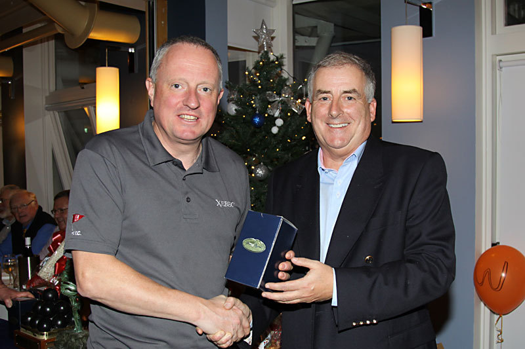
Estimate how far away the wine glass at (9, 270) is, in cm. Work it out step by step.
Edges: (8, 255), (8, 286)
True span ≈ 26.5 cm
Span in the image = 286 − 255 = 31 px
Focal length ≈ 480 px
Distance from the camera = focal length × true span / span in the image = 480 × 26.5 / 31 = 410.3 cm
